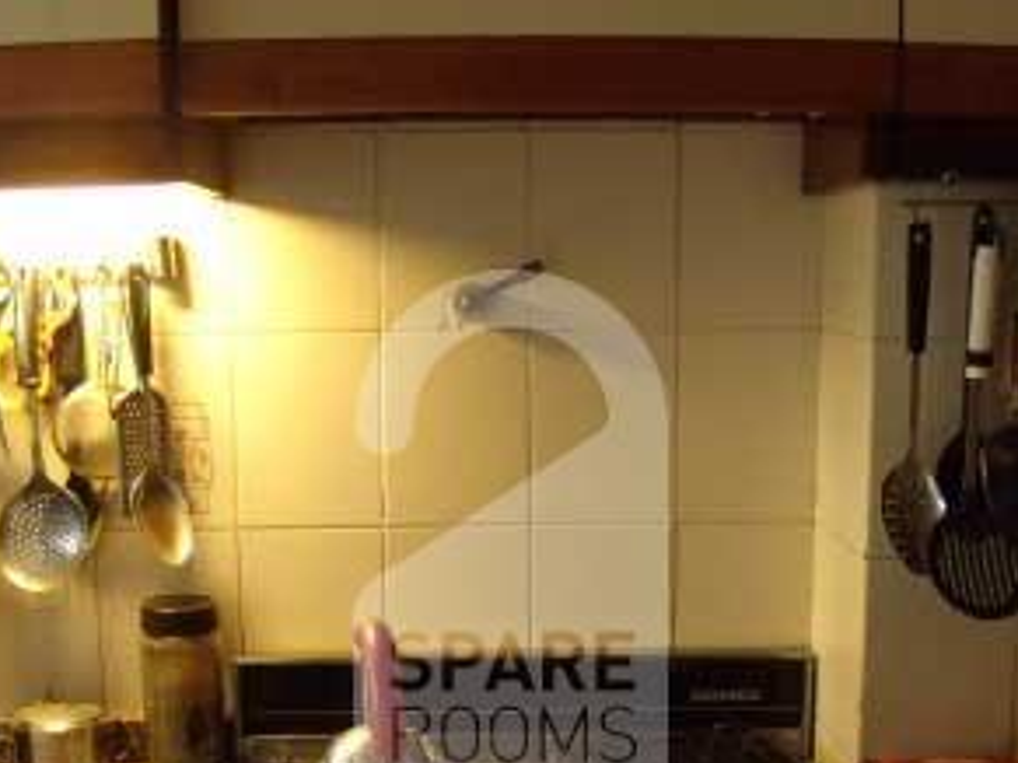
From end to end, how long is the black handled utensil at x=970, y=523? approximately 0.33 m
